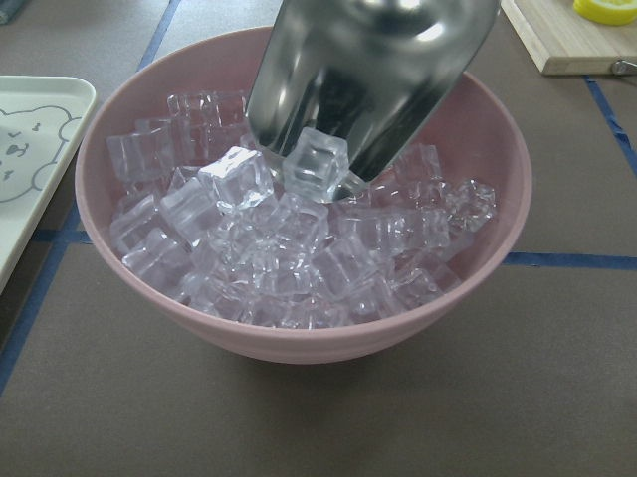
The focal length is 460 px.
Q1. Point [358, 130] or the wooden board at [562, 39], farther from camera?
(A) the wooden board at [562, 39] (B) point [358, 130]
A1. (A) the wooden board at [562, 39]

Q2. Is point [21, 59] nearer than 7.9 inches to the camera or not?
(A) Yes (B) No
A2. (B) No

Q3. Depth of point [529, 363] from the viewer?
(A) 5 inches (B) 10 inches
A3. (B) 10 inches

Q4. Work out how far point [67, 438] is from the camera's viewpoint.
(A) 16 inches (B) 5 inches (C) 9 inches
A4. (C) 9 inches

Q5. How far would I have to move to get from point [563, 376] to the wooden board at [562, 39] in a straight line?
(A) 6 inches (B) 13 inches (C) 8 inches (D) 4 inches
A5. (B) 13 inches

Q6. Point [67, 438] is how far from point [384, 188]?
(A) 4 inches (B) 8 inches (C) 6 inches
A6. (B) 8 inches

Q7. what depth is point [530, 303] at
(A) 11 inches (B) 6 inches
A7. (A) 11 inches

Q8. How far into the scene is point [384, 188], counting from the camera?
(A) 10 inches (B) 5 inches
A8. (A) 10 inches

